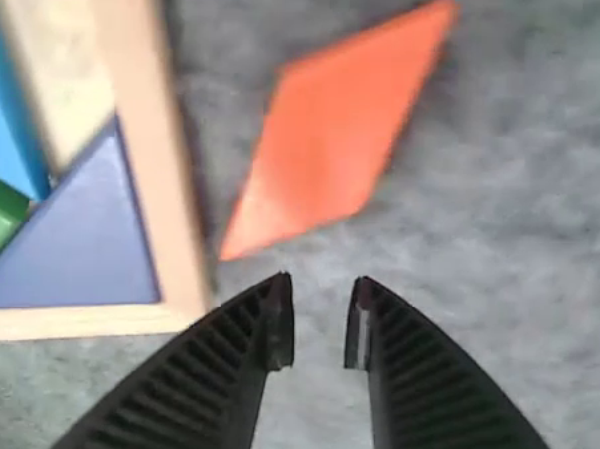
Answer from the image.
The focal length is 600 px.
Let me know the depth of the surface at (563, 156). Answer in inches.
5.2
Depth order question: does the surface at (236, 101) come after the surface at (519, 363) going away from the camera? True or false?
false
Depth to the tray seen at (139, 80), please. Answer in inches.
4.8
